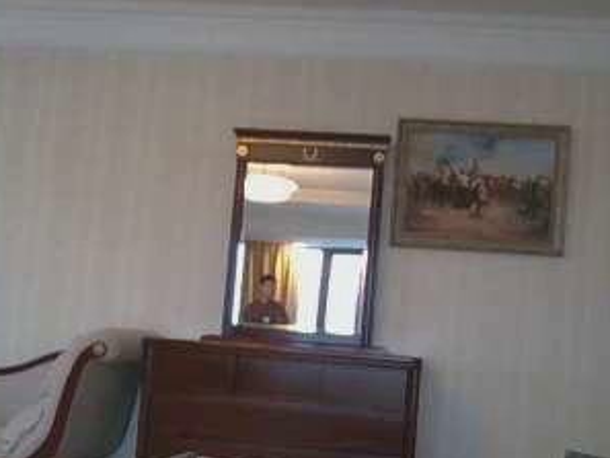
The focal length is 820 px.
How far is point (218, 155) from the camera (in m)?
3.739
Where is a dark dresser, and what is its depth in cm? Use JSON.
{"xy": [309, 407], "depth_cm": 317.0}
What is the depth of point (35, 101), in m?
3.830
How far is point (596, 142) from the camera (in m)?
3.600
